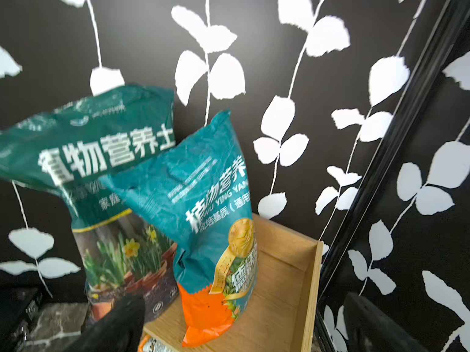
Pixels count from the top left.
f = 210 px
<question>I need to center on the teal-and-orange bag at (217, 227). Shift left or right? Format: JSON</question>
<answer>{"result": "left"}</answer>
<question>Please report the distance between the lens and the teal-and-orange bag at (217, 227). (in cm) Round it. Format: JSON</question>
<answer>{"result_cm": 28}</answer>
